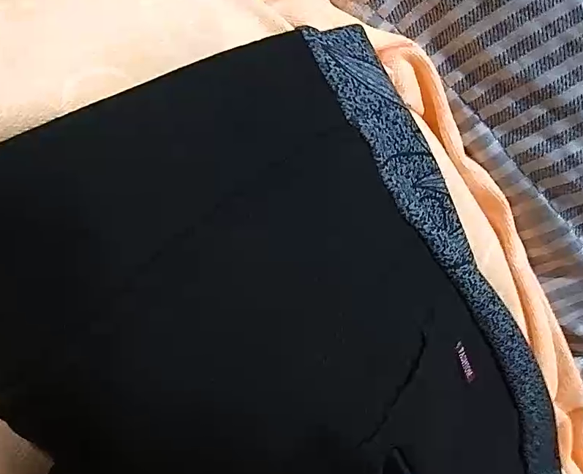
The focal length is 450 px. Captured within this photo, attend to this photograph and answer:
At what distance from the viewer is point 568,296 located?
239 millimetres

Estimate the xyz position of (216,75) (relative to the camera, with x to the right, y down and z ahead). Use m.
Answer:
(-0.020, -0.046, 0.120)

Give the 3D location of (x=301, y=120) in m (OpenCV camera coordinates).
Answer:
(0.004, -0.036, 0.135)

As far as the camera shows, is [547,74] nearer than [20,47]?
No

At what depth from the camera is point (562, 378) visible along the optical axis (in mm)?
255

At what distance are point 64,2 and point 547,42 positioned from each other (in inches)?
7.96

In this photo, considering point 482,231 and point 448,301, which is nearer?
point 448,301

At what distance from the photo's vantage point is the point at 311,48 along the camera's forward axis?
14.4 cm

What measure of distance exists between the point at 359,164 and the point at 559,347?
200 millimetres

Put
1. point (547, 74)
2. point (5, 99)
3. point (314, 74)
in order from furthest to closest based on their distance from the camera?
1. point (547, 74)
2. point (314, 74)
3. point (5, 99)

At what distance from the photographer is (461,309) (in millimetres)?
173

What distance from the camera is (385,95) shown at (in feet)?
0.53

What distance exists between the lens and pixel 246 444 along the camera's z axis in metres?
0.10

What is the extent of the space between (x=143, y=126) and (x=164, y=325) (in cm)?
4.7

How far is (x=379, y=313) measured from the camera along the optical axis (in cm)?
13.7

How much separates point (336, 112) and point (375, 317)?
0.07 meters

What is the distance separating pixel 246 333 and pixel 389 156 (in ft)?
0.29

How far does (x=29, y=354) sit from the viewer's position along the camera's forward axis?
0.07m

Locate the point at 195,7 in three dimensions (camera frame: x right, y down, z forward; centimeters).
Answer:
(-3.5, -9.3, 16.1)

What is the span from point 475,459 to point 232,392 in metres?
0.13

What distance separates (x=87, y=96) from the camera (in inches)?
4.70

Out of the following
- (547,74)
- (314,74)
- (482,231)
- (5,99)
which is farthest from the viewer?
(482,231)
